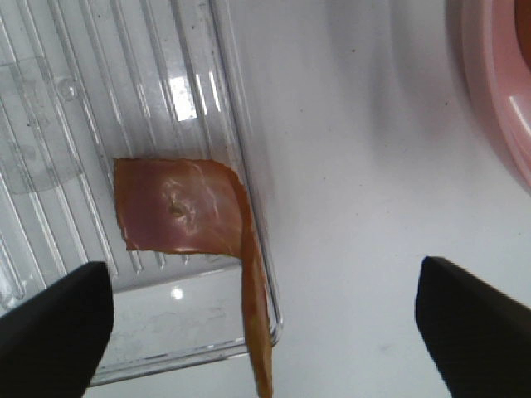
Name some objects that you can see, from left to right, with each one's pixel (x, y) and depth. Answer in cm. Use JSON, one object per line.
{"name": "clear plastic tray", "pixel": [85, 84], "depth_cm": 16.5}
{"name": "pink bowl", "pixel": [499, 78], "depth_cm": 16.7}

